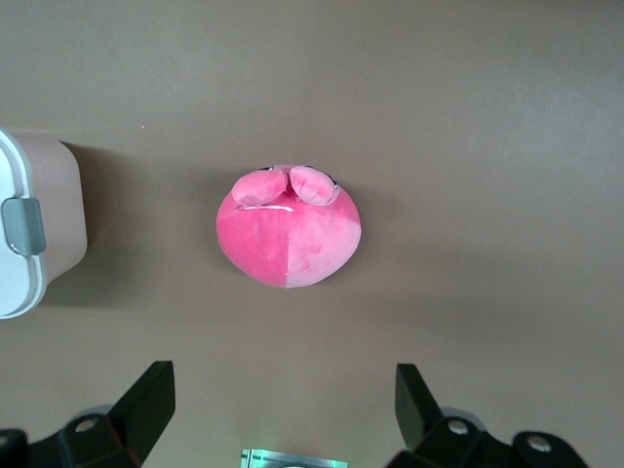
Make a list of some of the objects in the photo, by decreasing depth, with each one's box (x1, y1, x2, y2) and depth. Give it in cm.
white plastic container: [0, 129, 87, 319], 43.2 cm
pink plush toy: [216, 165, 361, 288], 43.2 cm

